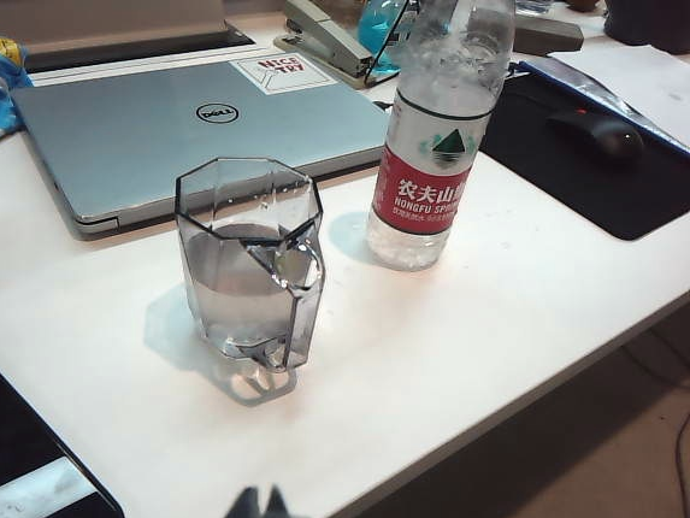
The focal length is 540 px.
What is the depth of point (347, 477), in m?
0.29
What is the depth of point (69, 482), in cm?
26.4
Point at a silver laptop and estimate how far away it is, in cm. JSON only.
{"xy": [116, 139], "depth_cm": 47.2}
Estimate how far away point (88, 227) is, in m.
0.40
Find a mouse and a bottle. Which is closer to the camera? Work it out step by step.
Mouse: at (606, 135), depth ≈ 55.6 cm
Bottle: at (461, 41), depth ≈ 30.6 cm
Comparison: 30.6 < 55.6
Answer: bottle
